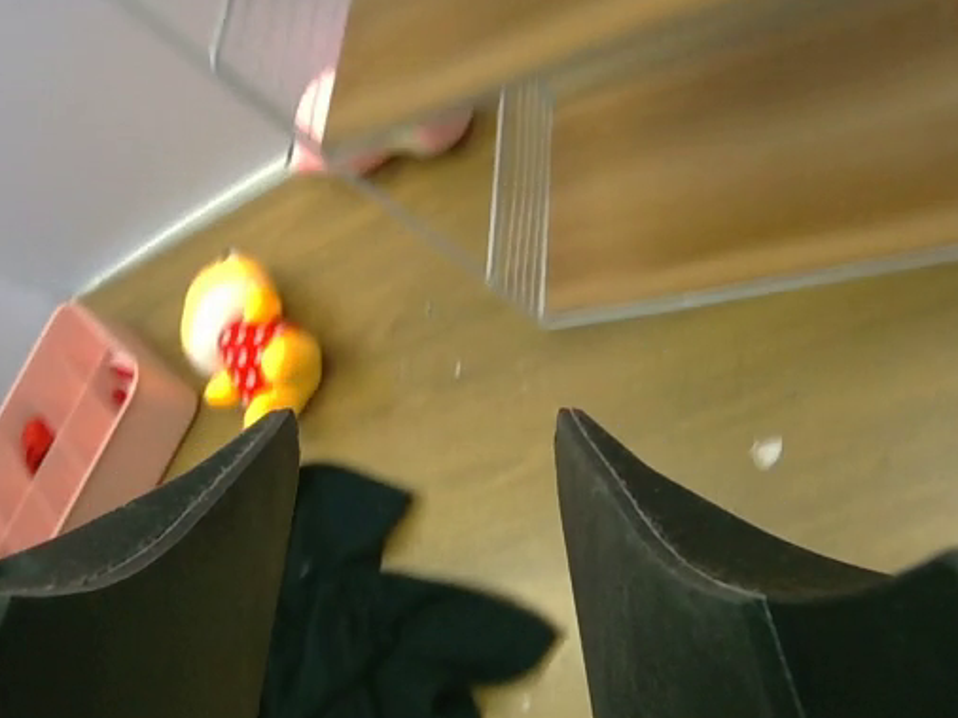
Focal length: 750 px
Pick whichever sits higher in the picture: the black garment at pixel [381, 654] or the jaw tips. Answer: the jaw tips
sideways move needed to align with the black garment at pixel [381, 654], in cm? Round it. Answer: left 5 cm
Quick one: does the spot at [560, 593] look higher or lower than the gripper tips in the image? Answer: lower
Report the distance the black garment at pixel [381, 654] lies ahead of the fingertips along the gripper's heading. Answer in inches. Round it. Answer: 3 in
